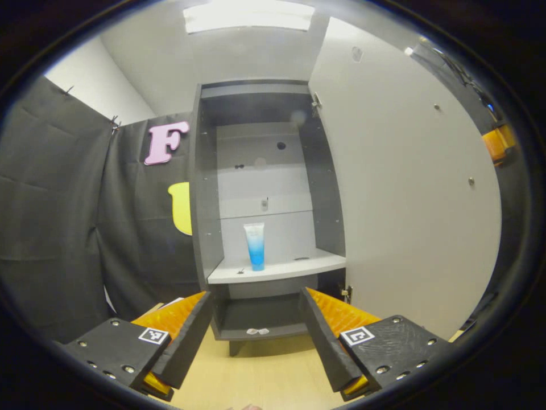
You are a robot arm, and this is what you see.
Seen from the camera, the surface at (268, 242) lies at a depth of 706mm.
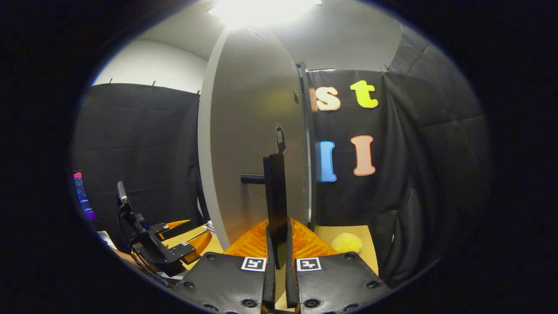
Seen from the camera, the surface at (282, 236) lies at a depth of 112mm.
